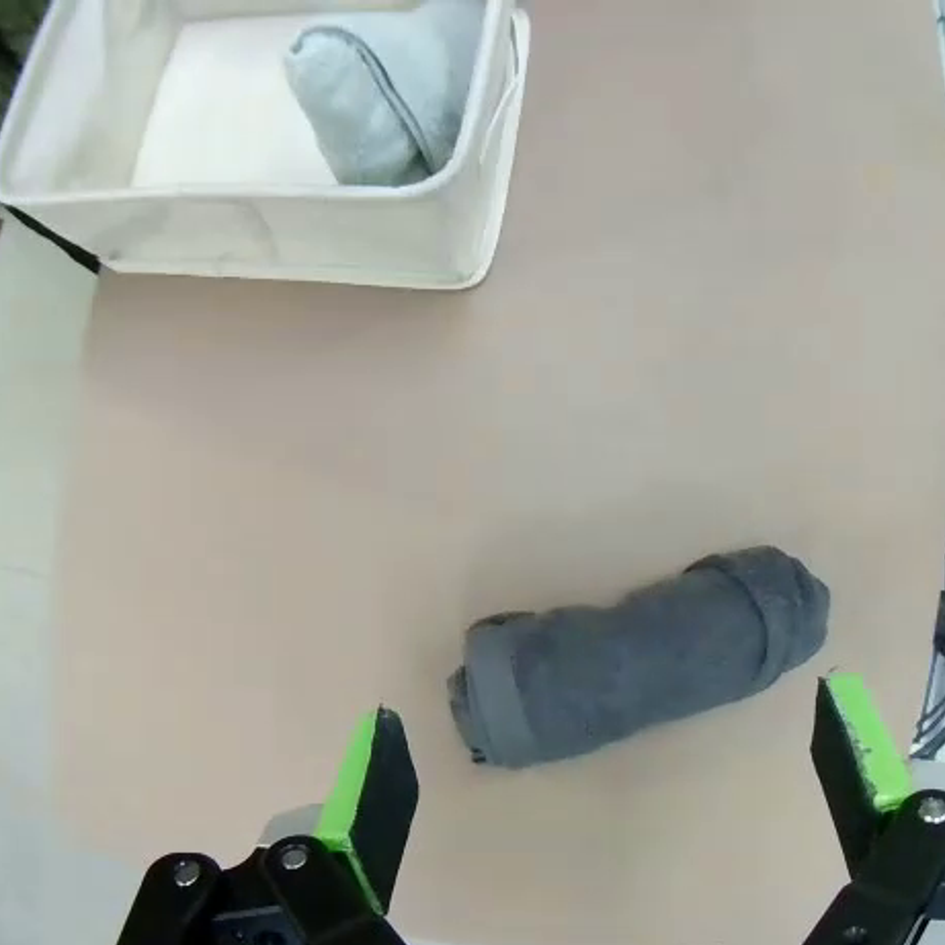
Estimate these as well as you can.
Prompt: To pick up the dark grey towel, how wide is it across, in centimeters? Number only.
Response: 6.7

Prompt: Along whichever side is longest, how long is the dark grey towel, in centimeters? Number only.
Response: 21.0

